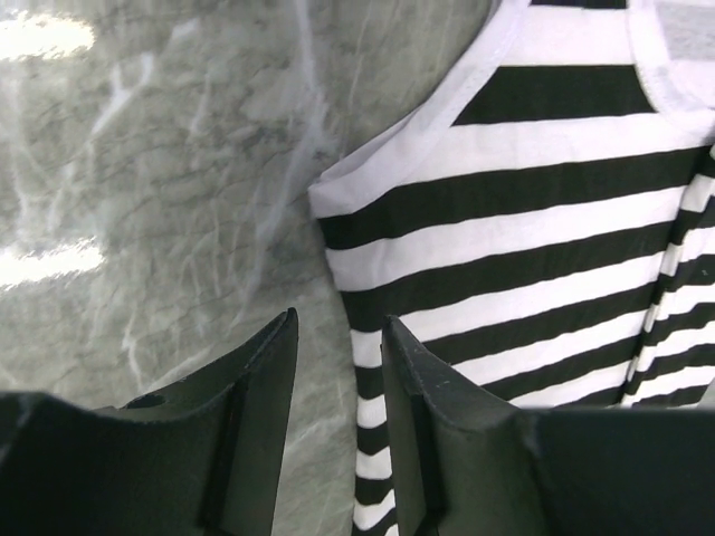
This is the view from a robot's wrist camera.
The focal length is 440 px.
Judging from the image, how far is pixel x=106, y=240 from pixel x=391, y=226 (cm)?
9.6 cm
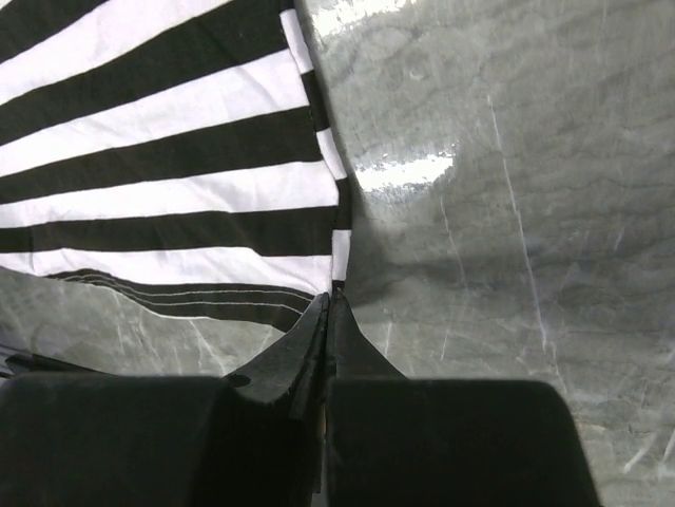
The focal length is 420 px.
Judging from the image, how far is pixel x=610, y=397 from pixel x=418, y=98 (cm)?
12.0 cm
